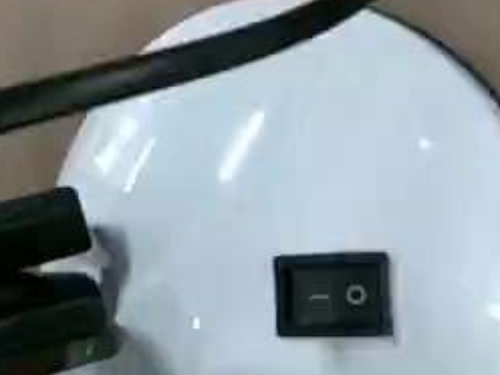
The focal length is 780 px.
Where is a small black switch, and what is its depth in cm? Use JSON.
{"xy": [333, 297], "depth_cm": 16.1}
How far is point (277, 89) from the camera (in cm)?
17.3
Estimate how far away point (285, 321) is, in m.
0.166
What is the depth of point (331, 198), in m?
0.163
